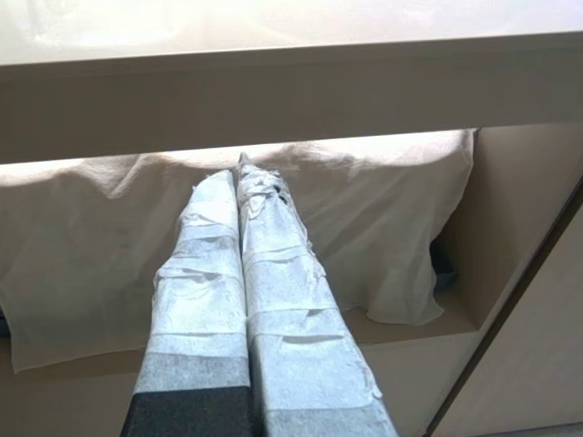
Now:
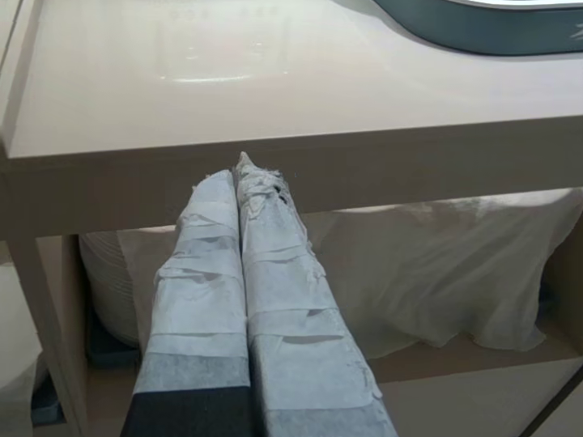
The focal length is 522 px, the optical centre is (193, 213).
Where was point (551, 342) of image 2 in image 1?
[449, 316]
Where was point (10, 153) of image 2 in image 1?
out of view
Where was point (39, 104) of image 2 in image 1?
out of view
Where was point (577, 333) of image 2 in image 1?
[476, 305]
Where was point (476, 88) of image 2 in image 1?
[293, 18]
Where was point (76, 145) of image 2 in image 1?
out of view
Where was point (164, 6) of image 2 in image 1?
out of view
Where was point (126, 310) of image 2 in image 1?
out of view
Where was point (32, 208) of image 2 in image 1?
out of view
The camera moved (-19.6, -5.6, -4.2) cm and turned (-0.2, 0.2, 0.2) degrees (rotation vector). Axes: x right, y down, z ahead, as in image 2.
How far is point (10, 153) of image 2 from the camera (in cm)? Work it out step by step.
In image 1: out of view, so can't triangulate
Depth by eye ≈ 44.2 cm
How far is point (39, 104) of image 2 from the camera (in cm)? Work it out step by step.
In image 1: out of view, so can't triangulate
Depth by eye ≈ 50.3 cm
